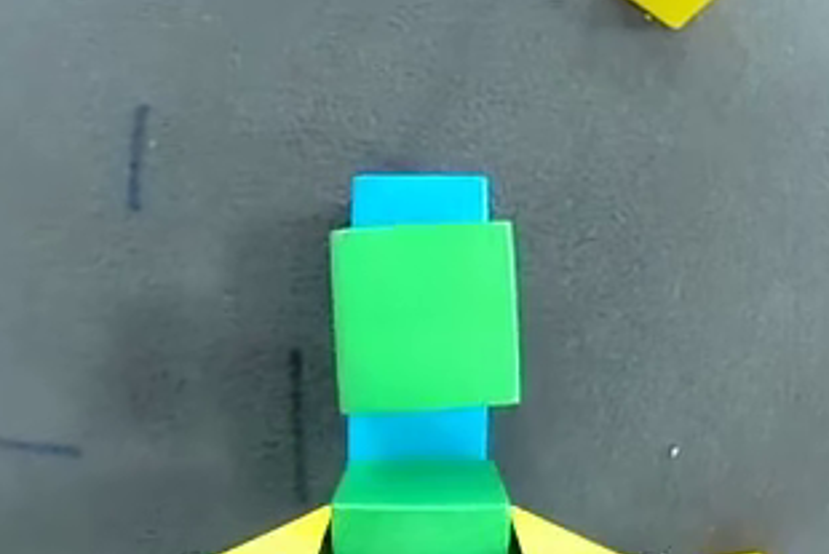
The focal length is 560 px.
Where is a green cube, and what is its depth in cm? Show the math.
Pixel: (426, 295)
Edge pixels: (421, 227), (430, 409)
Apparent size = √((430 - 421)² + (409 - 227)²) = 182 px
Actual size ≈ 2.9 cm
Depth = focal length × actual size / apparent size = 560 × 2.9 / 182 = 8.9 cm
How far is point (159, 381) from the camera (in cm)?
14.5
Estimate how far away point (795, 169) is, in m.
0.157
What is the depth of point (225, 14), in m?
0.146
